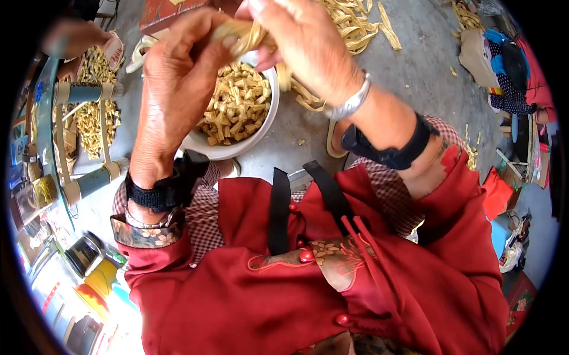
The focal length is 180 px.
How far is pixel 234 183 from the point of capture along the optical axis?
314 millimetres

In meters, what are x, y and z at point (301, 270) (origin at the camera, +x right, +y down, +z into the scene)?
(0.015, 0.089, 0.157)

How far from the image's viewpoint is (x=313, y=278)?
0.161 m

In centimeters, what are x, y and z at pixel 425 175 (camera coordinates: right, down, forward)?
(14.0, -0.1, 14.4)

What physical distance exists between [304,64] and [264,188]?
0.746 ft

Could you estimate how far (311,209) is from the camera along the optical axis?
0.267 metres

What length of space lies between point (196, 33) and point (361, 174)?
282mm

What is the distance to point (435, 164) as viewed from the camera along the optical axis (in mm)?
133

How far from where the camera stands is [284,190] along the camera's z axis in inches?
11.99

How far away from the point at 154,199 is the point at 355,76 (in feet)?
0.649

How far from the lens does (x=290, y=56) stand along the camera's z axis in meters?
0.109

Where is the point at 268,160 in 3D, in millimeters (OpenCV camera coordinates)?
(-58, -54, 619)

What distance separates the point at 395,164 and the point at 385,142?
0.032 m

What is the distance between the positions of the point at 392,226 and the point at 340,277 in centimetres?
20.4

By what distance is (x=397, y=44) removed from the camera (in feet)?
1.547

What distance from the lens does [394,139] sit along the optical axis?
135 mm

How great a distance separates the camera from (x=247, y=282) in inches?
7.21
